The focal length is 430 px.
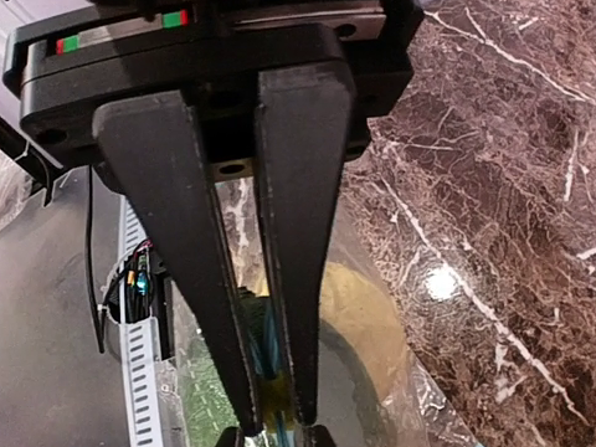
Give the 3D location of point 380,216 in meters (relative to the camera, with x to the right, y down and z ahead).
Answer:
(0.075, -0.006, 0.383)

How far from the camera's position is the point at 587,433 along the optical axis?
0.23m

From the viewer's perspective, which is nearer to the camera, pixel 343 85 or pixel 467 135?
pixel 343 85

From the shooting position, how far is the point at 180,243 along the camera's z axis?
80 mm

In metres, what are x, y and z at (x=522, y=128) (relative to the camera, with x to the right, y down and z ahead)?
(0.222, -0.094, 0.375)

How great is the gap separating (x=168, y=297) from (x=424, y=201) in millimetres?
271

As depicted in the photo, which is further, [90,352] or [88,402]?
[90,352]

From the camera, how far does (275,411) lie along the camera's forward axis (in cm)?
9.8

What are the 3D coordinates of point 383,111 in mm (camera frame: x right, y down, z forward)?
(26, -34, 125)

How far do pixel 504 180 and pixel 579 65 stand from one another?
19.4cm

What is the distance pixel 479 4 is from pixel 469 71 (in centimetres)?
15.2

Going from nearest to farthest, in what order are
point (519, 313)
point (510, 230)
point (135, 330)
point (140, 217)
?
point (140, 217), point (519, 313), point (510, 230), point (135, 330)

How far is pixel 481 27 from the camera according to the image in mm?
471

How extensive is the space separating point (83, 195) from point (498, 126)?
557 millimetres

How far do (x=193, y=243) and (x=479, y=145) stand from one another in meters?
0.37

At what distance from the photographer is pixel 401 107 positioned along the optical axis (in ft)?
1.46

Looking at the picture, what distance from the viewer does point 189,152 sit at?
0.254 ft

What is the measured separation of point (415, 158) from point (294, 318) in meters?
0.35

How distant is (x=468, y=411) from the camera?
26.9 cm

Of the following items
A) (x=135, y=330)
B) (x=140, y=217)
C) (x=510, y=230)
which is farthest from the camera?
(x=135, y=330)

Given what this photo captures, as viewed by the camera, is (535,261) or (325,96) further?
(535,261)

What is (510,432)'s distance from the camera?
249mm

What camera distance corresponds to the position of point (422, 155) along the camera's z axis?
1.317 feet
